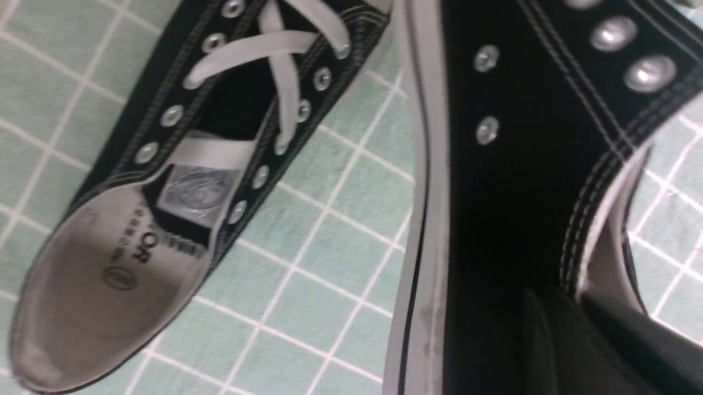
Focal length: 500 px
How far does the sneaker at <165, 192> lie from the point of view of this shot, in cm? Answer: 21.0
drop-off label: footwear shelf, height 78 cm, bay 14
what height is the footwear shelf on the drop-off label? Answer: The footwear shelf height is 78 cm.
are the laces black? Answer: No, they're white.
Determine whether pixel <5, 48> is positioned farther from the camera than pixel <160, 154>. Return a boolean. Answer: True
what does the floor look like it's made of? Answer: Ceramic tile
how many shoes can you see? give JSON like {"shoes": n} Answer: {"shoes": 2}
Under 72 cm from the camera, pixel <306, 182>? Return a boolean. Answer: True
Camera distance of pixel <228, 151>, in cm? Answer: 21.2
